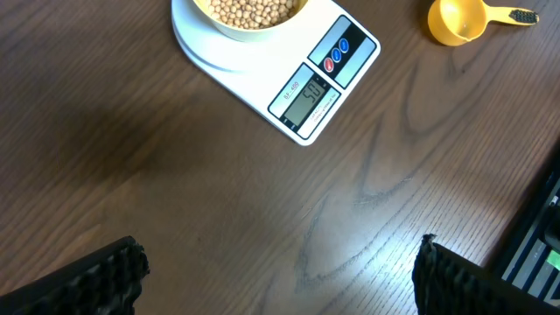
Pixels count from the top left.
camera-to-bright yellow scoop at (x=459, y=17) distance	33.7 cm
sideways and up-down end effector shift to the scale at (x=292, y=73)	right 1.1 cm, up 1.8 cm
the bright yellow scoop horizontal side vs hand	right
TCP advance needed to reach the scale	24.5 cm
